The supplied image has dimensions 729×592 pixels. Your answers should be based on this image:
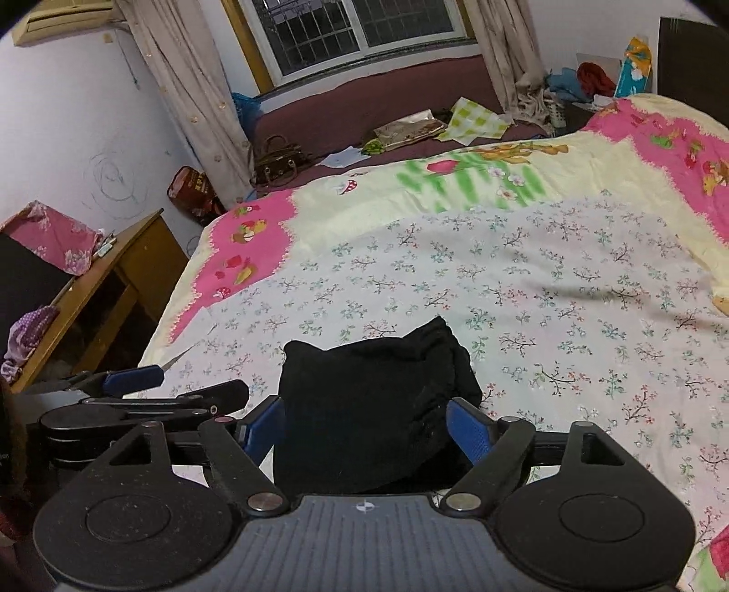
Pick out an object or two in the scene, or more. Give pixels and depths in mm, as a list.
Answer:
- pants [369,401]: 403 mm

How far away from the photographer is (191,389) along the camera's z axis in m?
0.580

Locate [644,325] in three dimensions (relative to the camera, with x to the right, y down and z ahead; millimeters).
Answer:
(427, 8, 391)

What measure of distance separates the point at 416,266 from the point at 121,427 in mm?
585

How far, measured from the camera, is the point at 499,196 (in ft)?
2.347

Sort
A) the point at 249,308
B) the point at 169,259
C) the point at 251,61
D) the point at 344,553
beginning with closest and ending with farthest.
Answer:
the point at 344,553 → the point at 249,308 → the point at 169,259 → the point at 251,61

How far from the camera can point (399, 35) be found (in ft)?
5.316

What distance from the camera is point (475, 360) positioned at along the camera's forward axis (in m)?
0.456

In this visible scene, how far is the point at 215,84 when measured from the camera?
158.6 centimetres

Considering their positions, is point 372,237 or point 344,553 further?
point 372,237

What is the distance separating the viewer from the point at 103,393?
0.181 m

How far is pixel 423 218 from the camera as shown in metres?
0.679

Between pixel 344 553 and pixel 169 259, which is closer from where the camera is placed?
pixel 344 553

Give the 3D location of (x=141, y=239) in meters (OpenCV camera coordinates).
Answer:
(-0.906, -0.325, 1.100)

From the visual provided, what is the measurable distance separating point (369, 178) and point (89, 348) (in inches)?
41.49

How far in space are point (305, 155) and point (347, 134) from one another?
296 millimetres

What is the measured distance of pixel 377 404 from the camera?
396mm

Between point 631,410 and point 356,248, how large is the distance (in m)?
0.598
